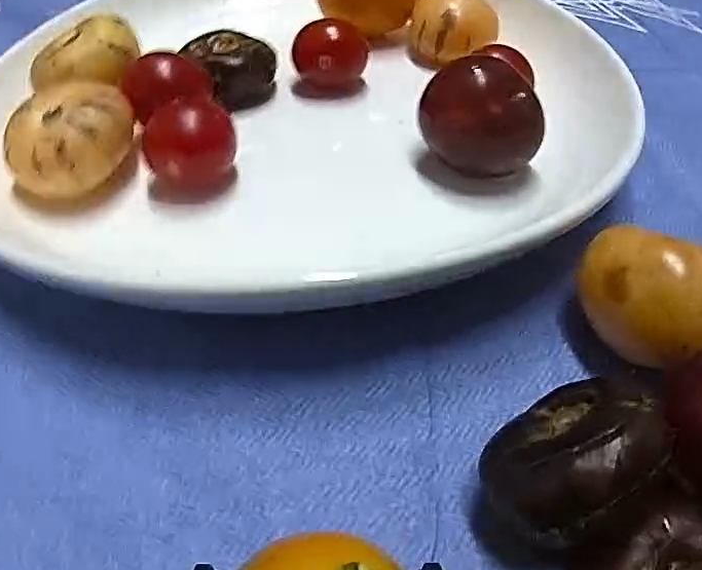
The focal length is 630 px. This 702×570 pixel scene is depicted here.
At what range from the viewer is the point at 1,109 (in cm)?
22.4

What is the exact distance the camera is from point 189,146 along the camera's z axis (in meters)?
0.188

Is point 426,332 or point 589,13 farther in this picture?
point 589,13

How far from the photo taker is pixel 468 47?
254 millimetres

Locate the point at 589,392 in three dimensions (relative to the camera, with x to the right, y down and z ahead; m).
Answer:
(0.051, 0.021, 0.128)

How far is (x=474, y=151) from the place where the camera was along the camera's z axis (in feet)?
0.628

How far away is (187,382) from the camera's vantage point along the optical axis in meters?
0.160

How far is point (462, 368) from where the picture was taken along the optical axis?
0.537 feet

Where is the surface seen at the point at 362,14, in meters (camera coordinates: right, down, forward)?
(0.006, -0.122, 0.264)

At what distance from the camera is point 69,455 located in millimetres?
144

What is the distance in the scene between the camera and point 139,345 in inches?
6.67

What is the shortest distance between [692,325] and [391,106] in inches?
5.77

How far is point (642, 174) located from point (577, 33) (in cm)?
6.8

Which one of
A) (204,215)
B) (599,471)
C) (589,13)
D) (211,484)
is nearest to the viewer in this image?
(599,471)

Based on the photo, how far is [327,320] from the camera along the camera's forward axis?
6.88 inches

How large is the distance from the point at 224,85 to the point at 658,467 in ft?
0.642

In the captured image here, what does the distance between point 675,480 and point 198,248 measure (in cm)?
14.4

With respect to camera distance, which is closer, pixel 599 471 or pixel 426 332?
pixel 599 471

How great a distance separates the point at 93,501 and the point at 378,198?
0.410 ft

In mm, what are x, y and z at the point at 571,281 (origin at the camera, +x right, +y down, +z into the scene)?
(68, -3, 187)

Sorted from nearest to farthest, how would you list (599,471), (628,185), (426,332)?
(599,471) → (426,332) → (628,185)

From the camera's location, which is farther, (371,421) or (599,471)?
(371,421)

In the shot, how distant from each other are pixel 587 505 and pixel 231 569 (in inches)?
2.99
